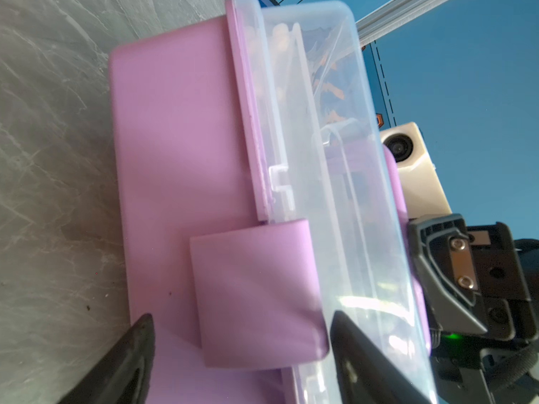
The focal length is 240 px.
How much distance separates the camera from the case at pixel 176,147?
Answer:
10.8 cm
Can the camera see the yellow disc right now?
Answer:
no
